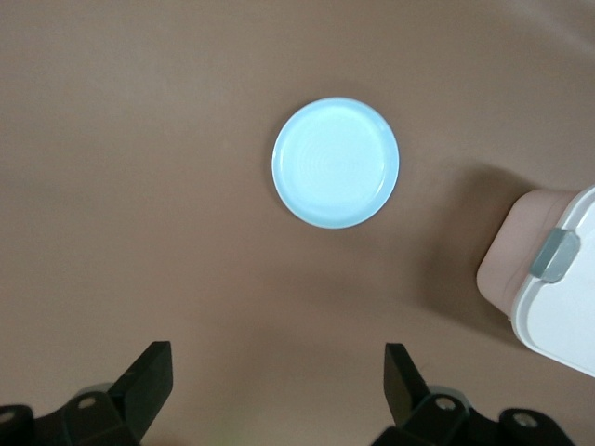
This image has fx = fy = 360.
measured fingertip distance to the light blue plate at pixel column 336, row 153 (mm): 408
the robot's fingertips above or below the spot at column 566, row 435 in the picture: above
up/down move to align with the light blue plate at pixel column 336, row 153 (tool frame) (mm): 137 up
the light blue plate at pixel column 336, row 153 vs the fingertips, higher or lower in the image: higher
